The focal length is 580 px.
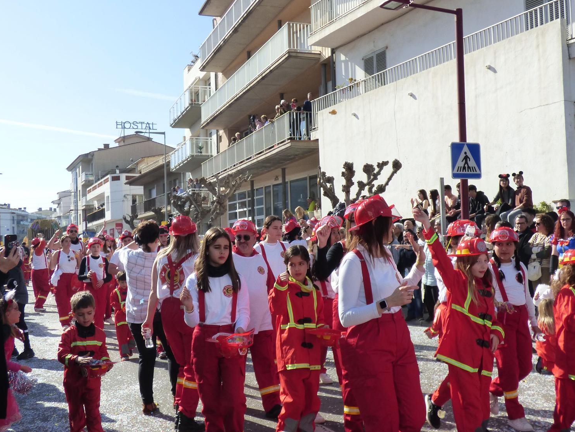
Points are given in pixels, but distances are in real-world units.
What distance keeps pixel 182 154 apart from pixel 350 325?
3416cm

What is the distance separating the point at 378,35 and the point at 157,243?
582 inches

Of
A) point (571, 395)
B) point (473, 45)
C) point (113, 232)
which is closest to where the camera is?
point (571, 395)

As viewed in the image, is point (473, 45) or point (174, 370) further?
point (473, 45)

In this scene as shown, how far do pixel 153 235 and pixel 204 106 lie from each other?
2627 cm

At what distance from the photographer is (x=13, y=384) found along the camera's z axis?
5326 mm

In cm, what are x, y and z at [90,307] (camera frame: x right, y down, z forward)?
(-176, 82, 512)

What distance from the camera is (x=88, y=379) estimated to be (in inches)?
190

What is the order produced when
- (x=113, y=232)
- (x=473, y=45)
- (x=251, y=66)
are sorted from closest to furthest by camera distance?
(x=473, y=45), (x=251, y=66), (x=113, y=232)

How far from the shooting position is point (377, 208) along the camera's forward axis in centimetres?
376

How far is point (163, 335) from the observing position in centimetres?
639

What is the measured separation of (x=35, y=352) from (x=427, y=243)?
27.6ft

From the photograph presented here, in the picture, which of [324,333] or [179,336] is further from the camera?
[179,336]

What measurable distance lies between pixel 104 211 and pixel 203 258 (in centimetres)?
6507

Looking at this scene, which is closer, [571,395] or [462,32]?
[571,395]

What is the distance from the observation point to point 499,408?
5890 millimetres

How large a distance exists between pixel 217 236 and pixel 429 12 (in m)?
14.9

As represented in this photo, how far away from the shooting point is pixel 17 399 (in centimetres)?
690

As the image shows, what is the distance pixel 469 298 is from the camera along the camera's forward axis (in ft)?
13.6

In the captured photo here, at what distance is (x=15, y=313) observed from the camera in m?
4.71

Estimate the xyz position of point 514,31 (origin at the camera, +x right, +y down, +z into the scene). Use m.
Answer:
(5.58, -4.52, 14.39)

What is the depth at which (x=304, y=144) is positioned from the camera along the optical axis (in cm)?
2174

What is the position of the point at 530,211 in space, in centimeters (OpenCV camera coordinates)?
(453, -7, 1079)
